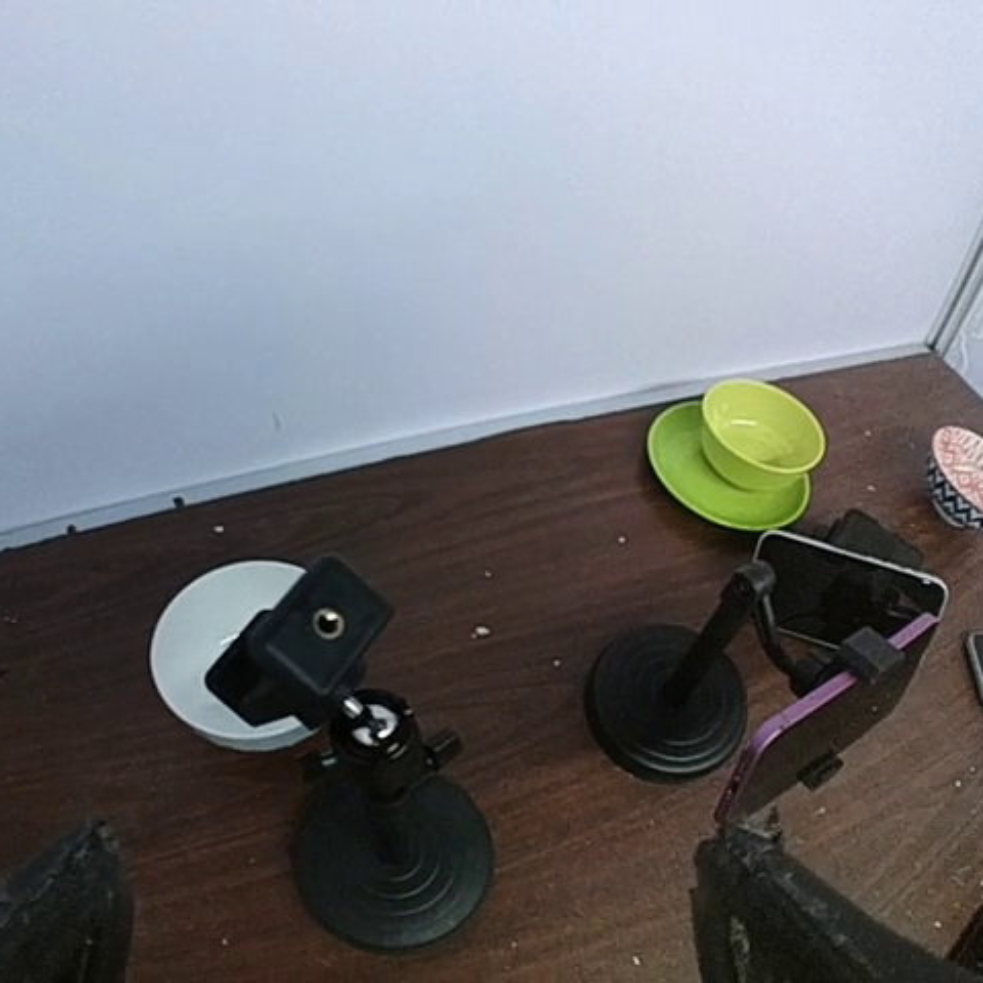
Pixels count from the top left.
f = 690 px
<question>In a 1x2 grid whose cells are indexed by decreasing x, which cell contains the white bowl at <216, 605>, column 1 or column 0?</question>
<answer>Column 1</answer>
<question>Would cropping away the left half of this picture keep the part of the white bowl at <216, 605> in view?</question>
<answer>No</answer>
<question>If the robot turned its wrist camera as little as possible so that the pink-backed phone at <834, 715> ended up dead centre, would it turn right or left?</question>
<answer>Right</answer>
